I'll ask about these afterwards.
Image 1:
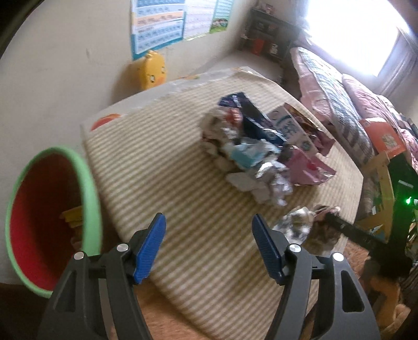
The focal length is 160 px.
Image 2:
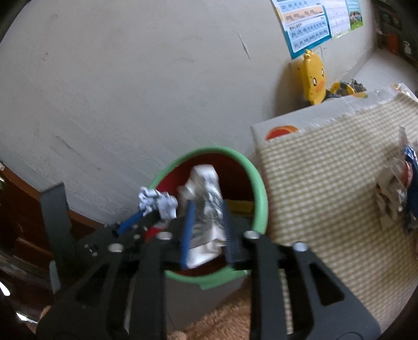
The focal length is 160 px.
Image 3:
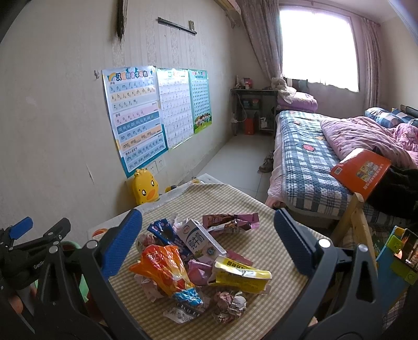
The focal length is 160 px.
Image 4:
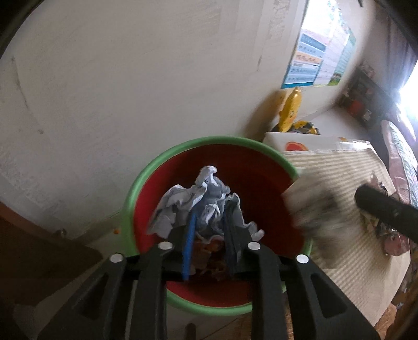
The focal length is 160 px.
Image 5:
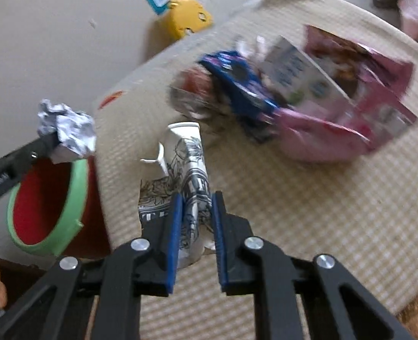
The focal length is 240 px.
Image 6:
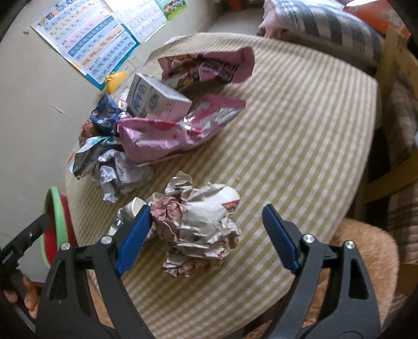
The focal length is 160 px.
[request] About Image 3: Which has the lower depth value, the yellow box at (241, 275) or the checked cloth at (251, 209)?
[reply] yellow box
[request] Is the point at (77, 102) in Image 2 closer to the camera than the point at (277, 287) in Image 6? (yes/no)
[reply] No
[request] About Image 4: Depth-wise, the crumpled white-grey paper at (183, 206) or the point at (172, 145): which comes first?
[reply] crumpled white-grey paper at (183, 206)
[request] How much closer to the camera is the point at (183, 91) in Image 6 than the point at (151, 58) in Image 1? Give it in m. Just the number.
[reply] 0.251
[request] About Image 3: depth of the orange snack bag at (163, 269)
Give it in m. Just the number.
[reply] 0.219
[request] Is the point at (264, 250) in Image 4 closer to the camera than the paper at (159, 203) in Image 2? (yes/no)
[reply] Yes
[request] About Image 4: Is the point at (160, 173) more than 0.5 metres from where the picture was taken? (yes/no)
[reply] No
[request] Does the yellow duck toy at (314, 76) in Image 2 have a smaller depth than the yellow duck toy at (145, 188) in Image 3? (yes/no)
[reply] Yes
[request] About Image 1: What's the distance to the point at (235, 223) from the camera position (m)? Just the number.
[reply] 0.207
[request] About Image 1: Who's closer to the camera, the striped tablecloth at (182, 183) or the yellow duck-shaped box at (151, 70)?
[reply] striped tablecloth
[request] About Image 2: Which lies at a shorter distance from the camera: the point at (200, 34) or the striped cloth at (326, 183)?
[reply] striped cloth at (326, 183)
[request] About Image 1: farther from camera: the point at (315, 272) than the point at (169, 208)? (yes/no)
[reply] No
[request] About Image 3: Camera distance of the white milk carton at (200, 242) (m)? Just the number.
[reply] 0.324
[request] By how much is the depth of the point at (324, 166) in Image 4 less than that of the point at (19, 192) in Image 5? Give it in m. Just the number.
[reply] 0.113
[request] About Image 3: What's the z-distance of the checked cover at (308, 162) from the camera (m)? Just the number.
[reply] 0.611
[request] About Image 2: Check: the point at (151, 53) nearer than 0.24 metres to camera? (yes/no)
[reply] No
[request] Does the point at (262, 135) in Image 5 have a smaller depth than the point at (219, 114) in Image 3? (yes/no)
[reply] Yes
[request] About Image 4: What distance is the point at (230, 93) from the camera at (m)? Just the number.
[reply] 0.438
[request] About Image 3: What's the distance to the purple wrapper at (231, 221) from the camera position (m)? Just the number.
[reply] 0.381
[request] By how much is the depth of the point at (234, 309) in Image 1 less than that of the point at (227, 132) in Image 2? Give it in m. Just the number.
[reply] 0.414
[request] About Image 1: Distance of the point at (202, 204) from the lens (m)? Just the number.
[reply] 0.212
